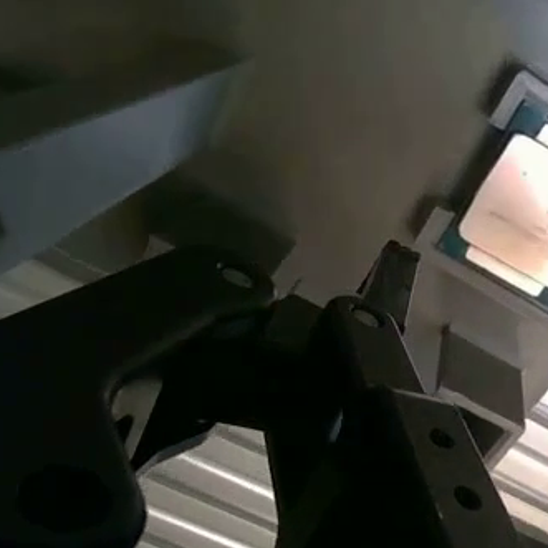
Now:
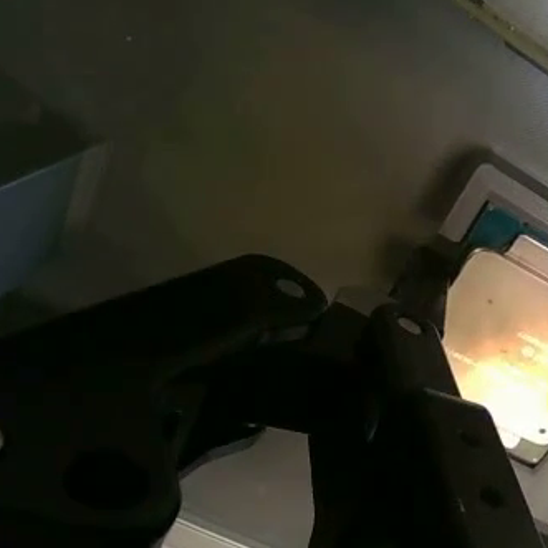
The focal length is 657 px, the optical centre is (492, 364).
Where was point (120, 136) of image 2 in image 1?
[263, 54]
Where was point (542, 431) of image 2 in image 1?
out of view
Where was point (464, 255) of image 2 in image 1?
[507, 139]
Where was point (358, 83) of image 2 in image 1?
[434, 16]
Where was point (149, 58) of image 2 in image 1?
out of view
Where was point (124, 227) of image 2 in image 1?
[258, 123]
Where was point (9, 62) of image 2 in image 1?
out of view
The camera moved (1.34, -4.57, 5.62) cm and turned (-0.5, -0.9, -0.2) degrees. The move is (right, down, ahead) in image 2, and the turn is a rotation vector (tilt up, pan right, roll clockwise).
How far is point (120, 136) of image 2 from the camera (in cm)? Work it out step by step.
Match in image 1: (263, 54)
Lens distortion: small
Without the rotation = (263, 54) rotated by (0.5, 0.9, 0.2) degrees = (275, 48)
Shift in x = 275 - 120 = 155 px
Pixels from centre = 275 - 492 = -217 px
Depth = (focal length · move right - pixels from centre · move ahead) / shift = (657 · 1.34 - (-217) · 5.62) / 155 = (880.38 - (-1219.54)) / 155 = 2099.92 / 155 = 13.5 cm
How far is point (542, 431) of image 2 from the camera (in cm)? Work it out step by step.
Match in image 1: out of view, so can't triangulate
Depth ≈ 15.5 cm
